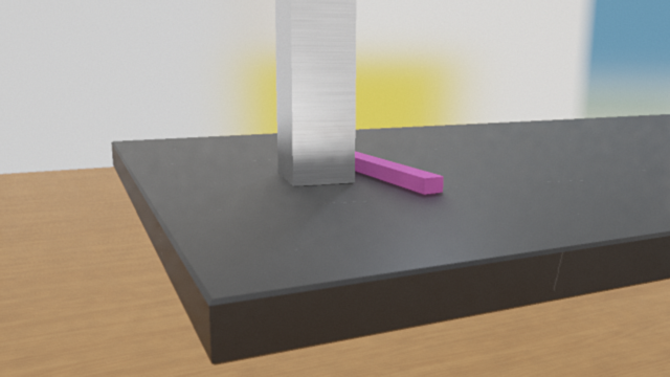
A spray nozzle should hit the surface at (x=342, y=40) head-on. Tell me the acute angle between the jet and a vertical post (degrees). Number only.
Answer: 90
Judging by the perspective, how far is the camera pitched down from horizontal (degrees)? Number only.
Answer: 12
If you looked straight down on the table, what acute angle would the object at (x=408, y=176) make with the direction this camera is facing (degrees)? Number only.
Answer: 27
